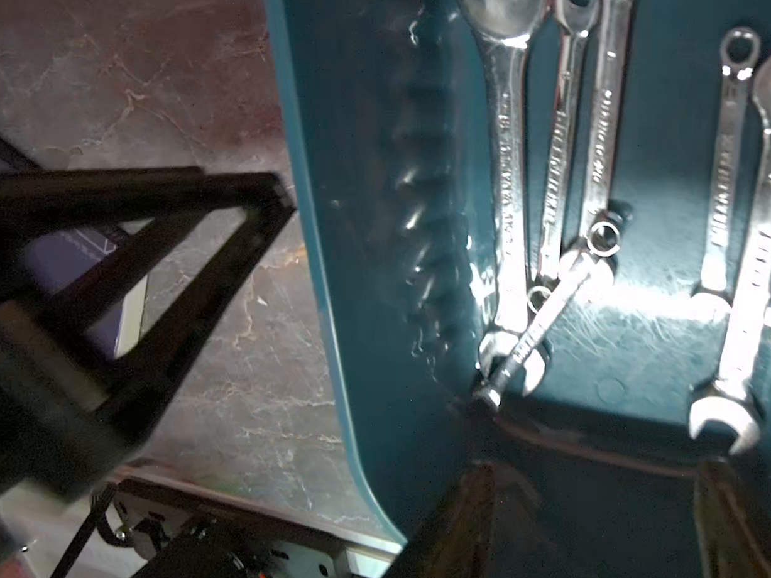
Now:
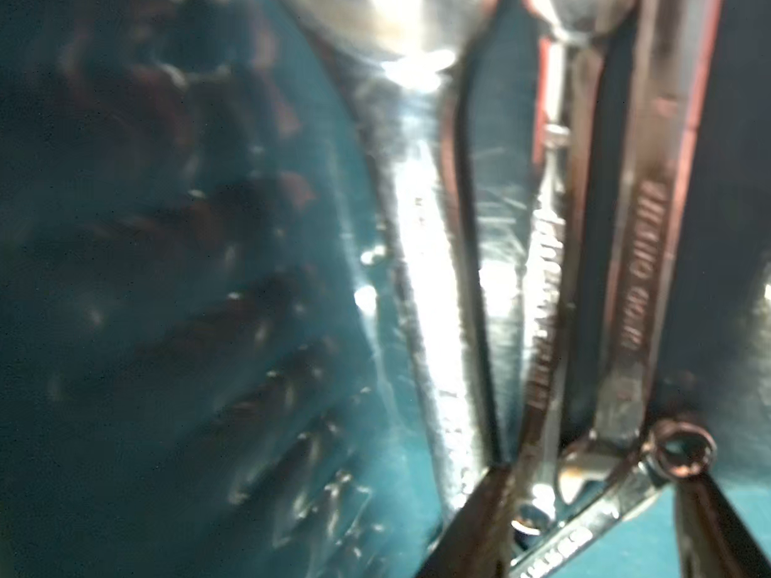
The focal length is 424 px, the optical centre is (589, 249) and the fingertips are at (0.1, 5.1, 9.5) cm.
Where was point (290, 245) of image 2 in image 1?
[447, 120]
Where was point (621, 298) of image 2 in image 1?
[592, 151]
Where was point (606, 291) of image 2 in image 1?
[585, 150]
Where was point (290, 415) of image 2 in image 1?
[432, 203]
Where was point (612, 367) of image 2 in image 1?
[588, 193]
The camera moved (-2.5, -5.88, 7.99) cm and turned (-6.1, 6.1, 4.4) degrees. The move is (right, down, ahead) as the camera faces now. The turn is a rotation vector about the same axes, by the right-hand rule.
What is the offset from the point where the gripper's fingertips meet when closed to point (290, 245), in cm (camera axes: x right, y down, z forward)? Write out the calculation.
Match in image 1: (447, 120)
Lens distortion: small, but non-square pixels can throw off triangulation
Estimated depth ≈ 7.7 cm
Right of the camera = (x - centre x) * depth / focal length = (290 - 589) * 7.7 / 424 = -5.4 cm
Down from the camera = (y - centre y) * depth / focal length = (245 - 249) * 7.7 / 424 = -0.1 cm
Offset = (right, down, depth) - fingertips = (-5.4, -0.1, 7.7) - (0.1, 5.1, 9.5) = (-5.5, -5.2, -1.8) cm
Is that point where the fingertips would close? no
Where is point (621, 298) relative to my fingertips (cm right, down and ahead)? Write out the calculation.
Match in image 1: (592, 151)
Lens distortion: small, but non-square pixels can throw off triangulation
Estimated depth ≈ 7.6 cm
Right of the camera = (x - centre x) * depth / focal length = (621 - 589) * 7.6 / 424 = 0.6 cm
Down from the camera = (y - centre y) * depth / focal length = (298 - 249) * 7.6 / 424 = 0.9 cm
Offset = (right, down, depth) - fingertips = (0.6, 0.9, 7.6) - (0.1, 5.1, 9.5) = (0.5, -4.2, -1.9) cm
Is that point where the fingertips would close? no
